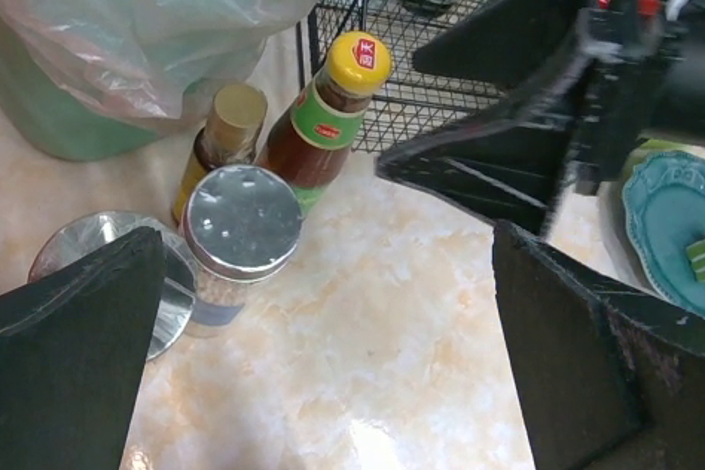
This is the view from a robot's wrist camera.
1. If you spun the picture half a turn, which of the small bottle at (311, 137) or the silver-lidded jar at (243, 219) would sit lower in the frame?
The small bottle.
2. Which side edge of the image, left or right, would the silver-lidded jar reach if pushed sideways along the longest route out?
Right.
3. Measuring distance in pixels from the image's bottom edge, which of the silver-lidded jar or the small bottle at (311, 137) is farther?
The small bottle.
